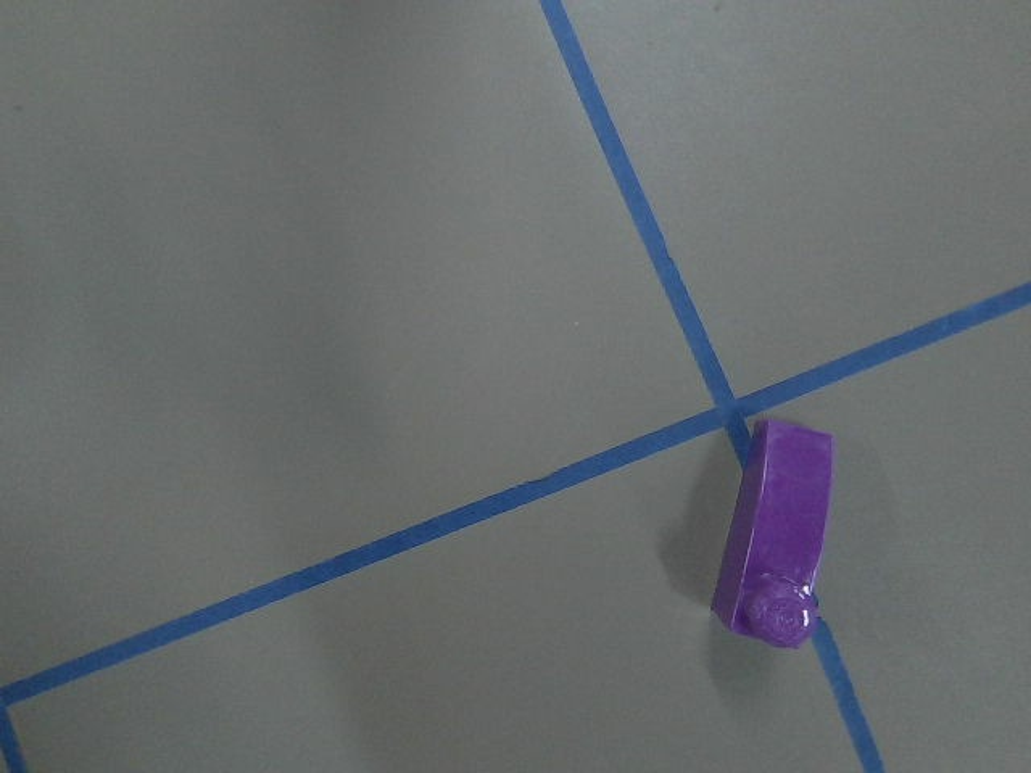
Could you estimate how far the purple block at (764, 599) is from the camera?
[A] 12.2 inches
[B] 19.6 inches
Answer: [A]
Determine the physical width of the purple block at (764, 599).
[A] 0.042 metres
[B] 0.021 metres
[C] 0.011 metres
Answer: [A]
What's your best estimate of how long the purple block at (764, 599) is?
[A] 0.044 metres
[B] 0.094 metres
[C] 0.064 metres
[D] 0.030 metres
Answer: [B]
